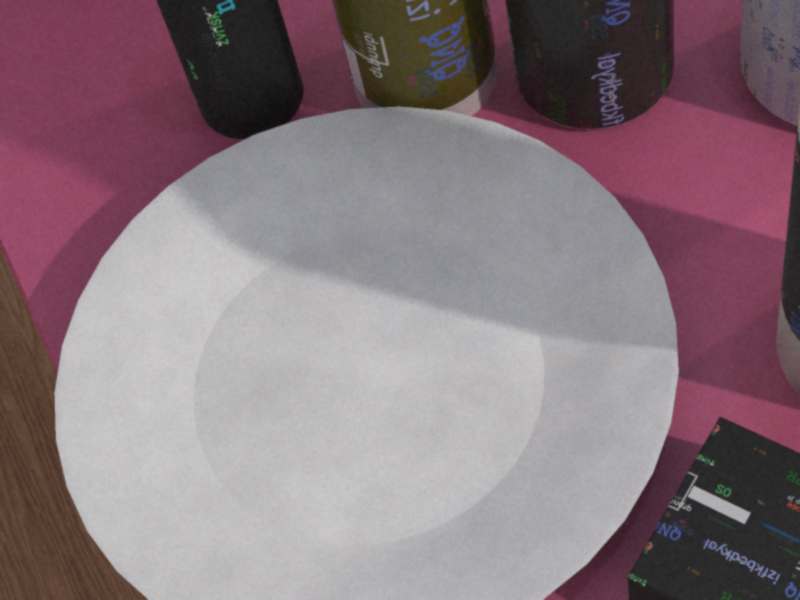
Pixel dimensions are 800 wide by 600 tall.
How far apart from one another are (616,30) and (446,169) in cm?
10.1

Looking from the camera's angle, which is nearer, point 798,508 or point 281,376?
point 798,508

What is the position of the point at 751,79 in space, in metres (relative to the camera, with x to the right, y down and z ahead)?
(0.158, -0.099, 0.761)

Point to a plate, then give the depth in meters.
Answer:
(368, 368), 0.724 meters

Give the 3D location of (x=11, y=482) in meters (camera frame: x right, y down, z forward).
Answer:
(-0.366, 0.172, 1.593)

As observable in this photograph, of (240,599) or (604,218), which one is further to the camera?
(604,218)

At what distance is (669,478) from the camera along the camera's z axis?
68.3cm

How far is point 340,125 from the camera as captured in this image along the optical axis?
0.772 metres

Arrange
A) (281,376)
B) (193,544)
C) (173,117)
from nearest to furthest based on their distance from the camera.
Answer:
1. (193,544)
2. (281,376)
3. (173,117)

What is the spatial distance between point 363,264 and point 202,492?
4.98 inches

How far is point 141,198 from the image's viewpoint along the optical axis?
2.603 feet

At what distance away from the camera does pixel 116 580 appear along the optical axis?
5.006ft

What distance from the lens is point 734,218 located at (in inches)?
29.21

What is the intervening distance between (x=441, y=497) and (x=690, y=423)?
4.21 inches

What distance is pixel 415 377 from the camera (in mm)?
719

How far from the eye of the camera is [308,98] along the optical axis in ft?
2.658

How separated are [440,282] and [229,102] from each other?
0.133 meters

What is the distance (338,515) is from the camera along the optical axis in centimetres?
69.1
